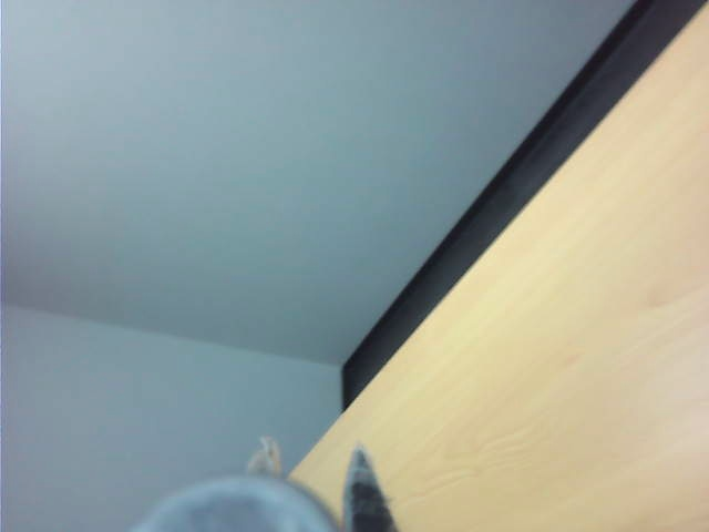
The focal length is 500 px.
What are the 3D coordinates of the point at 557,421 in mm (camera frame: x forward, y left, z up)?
(449, -175, -139)

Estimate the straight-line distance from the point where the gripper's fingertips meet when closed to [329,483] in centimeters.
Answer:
86.7

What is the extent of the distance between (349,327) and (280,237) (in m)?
0.758

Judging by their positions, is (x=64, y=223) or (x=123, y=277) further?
(x=123, y=277)

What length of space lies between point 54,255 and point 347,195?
127.1 centimetres

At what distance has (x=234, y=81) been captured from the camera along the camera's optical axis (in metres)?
1.529

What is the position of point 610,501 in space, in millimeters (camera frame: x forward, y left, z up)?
(380, -188, -178)

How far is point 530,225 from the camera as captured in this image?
0.556m

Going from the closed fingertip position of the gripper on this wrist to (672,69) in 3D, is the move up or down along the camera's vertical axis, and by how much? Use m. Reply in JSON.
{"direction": "up", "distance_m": 0.204}

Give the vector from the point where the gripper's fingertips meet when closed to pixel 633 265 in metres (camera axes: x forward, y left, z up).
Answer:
(0.323, -0.234, 0.036)

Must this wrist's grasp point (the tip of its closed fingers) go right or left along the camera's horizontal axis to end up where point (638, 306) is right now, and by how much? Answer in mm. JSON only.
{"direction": "right", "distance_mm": 230}

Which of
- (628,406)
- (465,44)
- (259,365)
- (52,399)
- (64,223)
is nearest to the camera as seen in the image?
(628,406)

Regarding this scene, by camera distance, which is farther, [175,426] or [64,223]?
[175,426]

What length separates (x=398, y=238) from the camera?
6.915ft

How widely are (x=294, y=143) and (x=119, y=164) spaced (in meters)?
0.627

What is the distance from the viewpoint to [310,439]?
8.582 feet

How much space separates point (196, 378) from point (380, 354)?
0.939 metres

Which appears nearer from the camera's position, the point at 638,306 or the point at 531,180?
the point at 638,306

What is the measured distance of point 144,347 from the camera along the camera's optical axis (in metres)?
2.542

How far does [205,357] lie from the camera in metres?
2.647

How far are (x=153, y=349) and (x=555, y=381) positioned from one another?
96.30 inches

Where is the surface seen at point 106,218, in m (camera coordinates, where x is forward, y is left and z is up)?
(1.972, 0.989, 0.177)

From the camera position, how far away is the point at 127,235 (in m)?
2.046

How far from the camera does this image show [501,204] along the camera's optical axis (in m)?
1.867

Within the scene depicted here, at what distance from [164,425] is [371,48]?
1.890 meters

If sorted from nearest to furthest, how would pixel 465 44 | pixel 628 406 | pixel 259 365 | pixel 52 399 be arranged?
1. pixel 628 406
2. pixel 465 44
3. pixel 52 399
4. pixel 259 365

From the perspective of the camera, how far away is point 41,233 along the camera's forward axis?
2.024 m
